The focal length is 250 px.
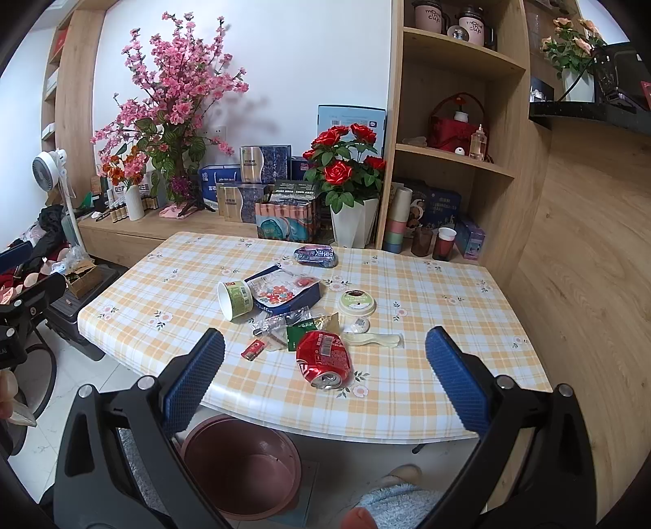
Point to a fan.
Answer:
[51,169]

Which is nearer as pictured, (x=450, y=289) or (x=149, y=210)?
(x=450, y=289)

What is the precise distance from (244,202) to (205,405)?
0.827 meters

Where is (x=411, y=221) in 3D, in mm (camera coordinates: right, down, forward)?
(338, -158, 949)

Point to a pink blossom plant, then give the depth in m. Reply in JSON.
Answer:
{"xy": [171, 101], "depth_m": 0.784}

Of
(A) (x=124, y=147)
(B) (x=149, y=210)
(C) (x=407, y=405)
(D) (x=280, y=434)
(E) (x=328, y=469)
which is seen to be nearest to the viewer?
(C) (x=407, y=405)

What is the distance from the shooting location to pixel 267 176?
972mm

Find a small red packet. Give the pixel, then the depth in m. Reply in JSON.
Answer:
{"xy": [252, 349], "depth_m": 0.442}

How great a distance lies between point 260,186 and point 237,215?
0.172 m

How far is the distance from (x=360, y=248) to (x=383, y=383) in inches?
21.49

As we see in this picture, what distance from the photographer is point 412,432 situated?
1.054ft

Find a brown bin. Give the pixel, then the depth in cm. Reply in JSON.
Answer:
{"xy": [240, 464], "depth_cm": 51.3}

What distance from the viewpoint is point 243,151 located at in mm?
923

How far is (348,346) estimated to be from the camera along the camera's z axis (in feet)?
1.564

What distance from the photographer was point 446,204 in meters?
0.955

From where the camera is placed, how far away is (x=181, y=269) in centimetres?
66.7

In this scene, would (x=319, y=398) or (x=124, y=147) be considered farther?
(x=124, y=147)

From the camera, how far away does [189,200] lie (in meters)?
1.142

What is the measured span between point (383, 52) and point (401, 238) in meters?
0.801

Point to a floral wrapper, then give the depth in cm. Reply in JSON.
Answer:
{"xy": [283, 291], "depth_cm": 55.9}

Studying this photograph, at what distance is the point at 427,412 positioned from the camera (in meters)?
0.344

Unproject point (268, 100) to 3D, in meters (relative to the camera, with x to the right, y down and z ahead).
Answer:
(-0.264, -0.733, 0.954)

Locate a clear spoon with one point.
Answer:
(372, 338)
